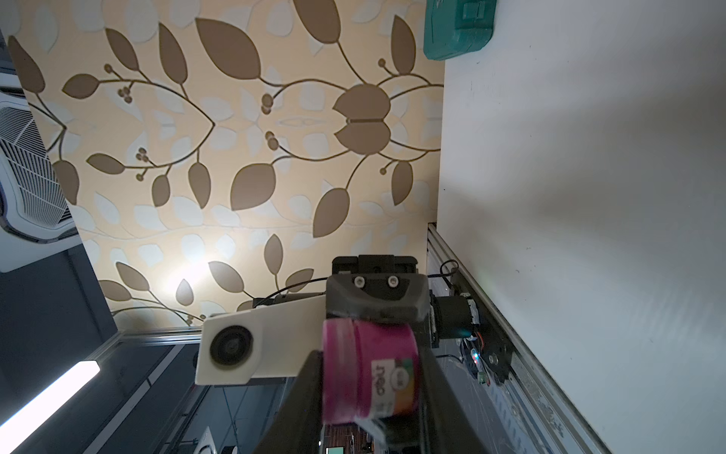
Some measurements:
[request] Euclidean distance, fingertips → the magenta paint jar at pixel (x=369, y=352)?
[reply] It measures 12 mm.
